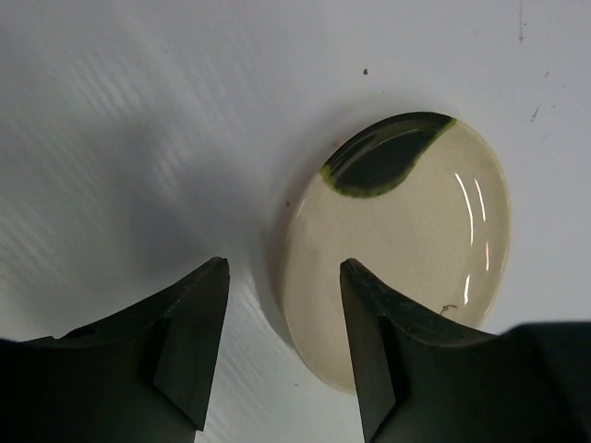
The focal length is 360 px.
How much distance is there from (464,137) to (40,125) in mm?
190

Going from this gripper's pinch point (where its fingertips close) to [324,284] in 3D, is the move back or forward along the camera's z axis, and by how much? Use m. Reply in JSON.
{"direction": "forward", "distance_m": 0.023}

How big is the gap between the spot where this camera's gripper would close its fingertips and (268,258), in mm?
18

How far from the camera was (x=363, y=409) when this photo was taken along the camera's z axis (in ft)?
0.366

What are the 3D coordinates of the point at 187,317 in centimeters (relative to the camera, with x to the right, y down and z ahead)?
(-3.1, 2.6, 10.3)

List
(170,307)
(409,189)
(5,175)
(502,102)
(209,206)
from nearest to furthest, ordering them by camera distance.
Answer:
(170,307) < (5,175) < (209,206) < (409,189) < (502,102)

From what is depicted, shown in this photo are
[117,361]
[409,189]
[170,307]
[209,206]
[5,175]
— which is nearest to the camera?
[117,361]

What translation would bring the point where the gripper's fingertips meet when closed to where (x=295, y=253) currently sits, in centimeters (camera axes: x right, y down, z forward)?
(0.4, -0.4, 1.7)

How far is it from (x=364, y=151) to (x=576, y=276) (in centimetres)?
24.1

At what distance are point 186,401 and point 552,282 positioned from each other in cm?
28.7

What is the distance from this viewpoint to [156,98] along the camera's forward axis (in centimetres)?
13.5

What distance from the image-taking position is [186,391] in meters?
0.101

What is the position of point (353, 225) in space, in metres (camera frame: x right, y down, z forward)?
(0.026, -0.001, 0.174)

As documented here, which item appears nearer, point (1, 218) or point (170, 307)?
point (170, 307)

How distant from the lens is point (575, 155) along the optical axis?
0.260 meters

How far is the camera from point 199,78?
0.140m

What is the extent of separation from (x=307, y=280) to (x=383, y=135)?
7.8 cm

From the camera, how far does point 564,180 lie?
0.259 metres

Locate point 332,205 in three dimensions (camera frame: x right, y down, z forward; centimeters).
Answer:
(1.6, -1.0, 16.8)

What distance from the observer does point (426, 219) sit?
0.196 metres

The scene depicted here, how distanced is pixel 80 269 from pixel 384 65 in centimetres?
16.1

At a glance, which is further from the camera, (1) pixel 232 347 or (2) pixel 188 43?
(1) pixel 232 347

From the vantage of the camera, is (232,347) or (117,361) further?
(232,347)

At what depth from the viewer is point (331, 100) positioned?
166mm

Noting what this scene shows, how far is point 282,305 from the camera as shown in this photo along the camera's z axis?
0.172 m

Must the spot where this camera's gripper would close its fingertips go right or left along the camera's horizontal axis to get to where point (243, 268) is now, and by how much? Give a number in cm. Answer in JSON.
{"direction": "left", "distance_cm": 1.9}

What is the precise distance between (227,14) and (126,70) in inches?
1.76
